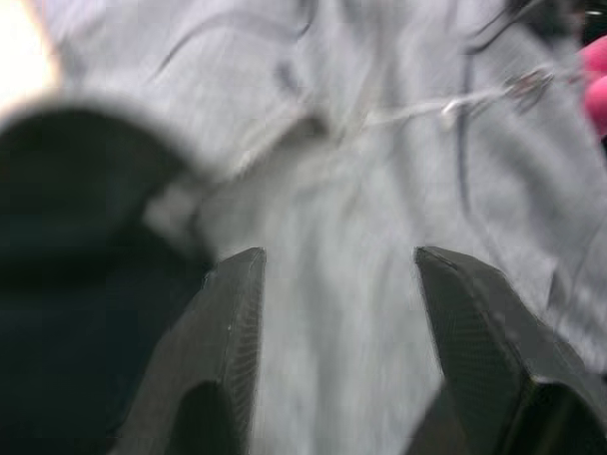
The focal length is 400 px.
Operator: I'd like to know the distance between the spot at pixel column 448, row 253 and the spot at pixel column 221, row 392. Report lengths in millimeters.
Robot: 59 millimeters
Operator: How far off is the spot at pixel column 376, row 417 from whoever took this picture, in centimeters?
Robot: 16.3 centimeters
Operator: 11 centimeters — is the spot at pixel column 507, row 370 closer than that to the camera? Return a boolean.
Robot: true
